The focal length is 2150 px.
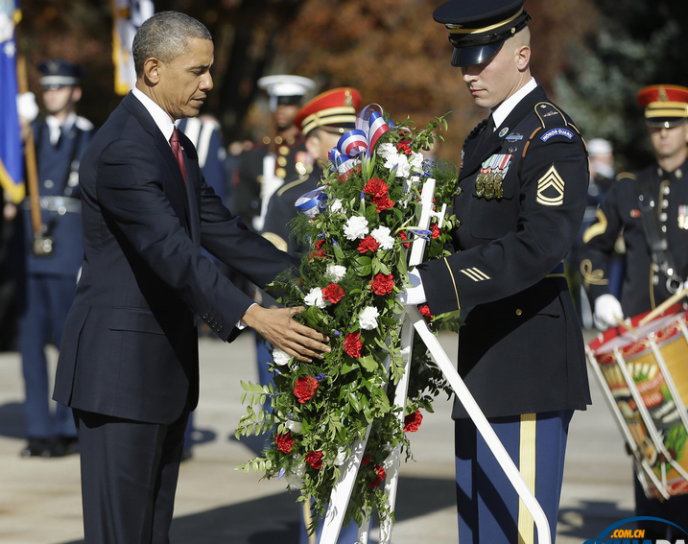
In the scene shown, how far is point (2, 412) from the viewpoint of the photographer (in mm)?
18349

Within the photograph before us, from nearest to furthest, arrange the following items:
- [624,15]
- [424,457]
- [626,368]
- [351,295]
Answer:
1. [351,295]
2. [626,368]
3. [424,457]
4. [624,15]

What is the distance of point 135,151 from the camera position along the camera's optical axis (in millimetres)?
6792

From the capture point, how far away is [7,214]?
1673 centimetres

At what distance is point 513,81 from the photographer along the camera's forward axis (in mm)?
6977

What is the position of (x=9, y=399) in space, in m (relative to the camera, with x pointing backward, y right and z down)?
(-19.66, -3.07, 1.17)

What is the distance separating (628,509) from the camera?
1209 centimetres

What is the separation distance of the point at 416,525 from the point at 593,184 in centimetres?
1990

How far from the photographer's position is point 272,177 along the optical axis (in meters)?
14.5

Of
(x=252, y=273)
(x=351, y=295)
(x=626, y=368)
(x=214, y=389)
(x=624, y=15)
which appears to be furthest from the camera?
(x=624, y=15)

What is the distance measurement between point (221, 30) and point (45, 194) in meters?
25.5

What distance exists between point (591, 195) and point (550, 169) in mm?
23492

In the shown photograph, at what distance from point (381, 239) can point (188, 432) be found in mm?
8587

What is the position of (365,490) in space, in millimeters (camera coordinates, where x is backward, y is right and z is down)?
(-6943, 68, 708)

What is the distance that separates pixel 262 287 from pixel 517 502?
131 centimetres

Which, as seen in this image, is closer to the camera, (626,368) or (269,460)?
(269,460)

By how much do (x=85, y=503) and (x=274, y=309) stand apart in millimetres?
974

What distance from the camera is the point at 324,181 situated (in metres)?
6.68

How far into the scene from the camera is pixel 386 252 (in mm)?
6332

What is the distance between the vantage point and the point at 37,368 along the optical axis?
49.2ft

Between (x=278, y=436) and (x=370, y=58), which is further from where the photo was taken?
(x=370, y=58)

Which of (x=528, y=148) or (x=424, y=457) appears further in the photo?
(x=424, y=457)

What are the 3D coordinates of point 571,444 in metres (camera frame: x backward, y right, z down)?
(-16.07, 1.70, 1.29)
